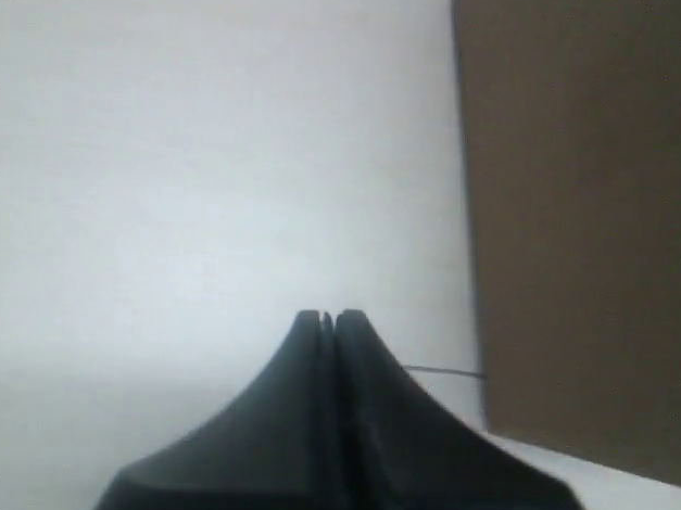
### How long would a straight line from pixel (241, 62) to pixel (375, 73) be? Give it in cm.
9.7 cm.

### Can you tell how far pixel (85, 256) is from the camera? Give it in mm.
318 mm.

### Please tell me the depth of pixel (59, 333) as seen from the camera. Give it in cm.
30.4 cm.

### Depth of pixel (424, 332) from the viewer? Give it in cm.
34.8 cm.

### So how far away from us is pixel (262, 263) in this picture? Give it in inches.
13.3 in.

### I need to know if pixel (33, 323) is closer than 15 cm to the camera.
Nope.

